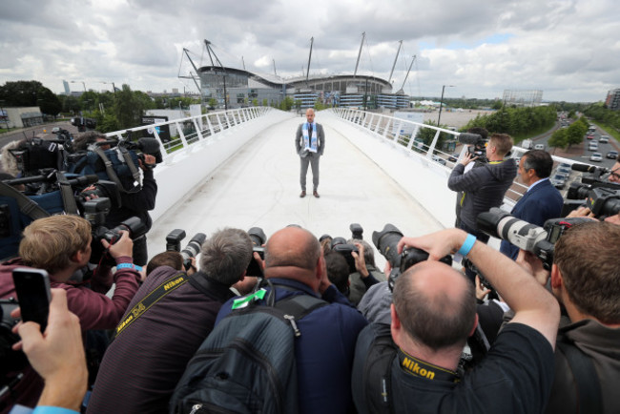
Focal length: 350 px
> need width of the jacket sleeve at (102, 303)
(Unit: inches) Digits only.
8.2
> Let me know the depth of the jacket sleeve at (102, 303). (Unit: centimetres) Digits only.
149.9
